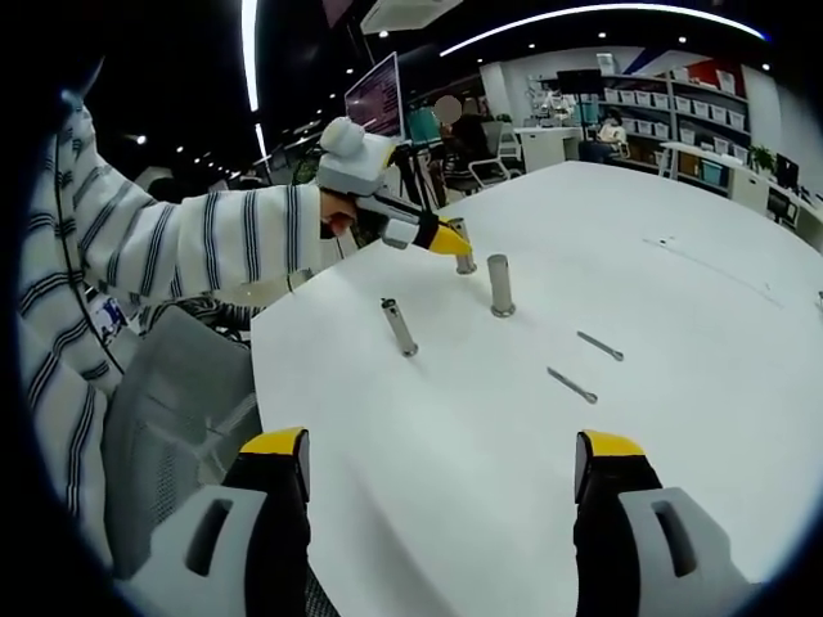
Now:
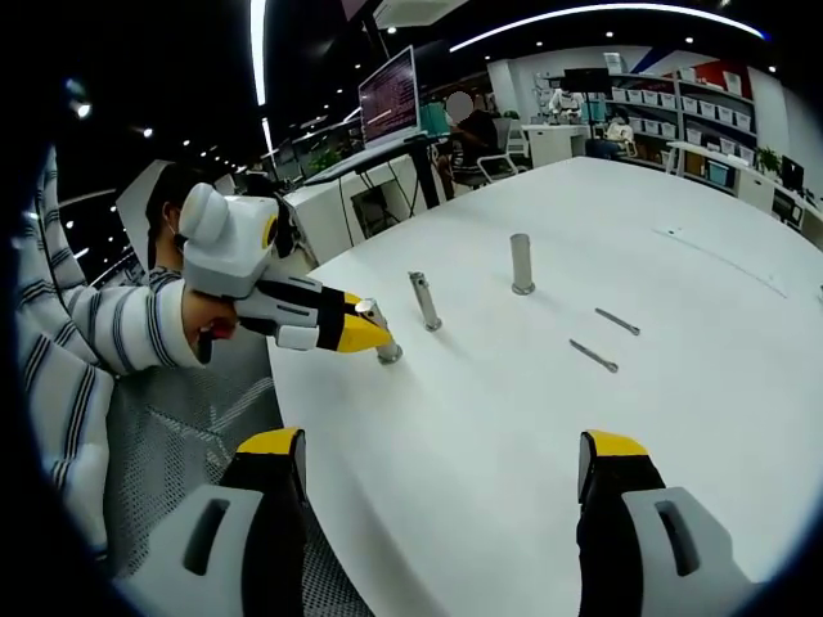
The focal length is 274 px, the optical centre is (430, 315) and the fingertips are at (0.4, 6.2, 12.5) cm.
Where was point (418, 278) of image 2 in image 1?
[390, 306]
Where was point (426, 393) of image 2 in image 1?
[402, 421]
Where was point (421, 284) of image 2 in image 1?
[393, 312]
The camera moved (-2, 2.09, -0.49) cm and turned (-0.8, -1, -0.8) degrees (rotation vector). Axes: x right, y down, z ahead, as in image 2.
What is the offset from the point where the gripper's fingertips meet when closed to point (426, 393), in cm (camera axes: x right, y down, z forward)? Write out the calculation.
Same point in image 1: (402, 421)
Lens distortion: too large to triangulate
Estimated depth ~ 22.3 cm
Right of the camera ~ -0.3 cm
Down from the camera ~ 6.6 cm
From the fingertips = (right, down, depth) - fingertips = (-0.3, 6.6, 22.3) - (0.4, 6.2, 12.5) = (-0.7, 0.4, 9.8) cm
Between the fingers? no
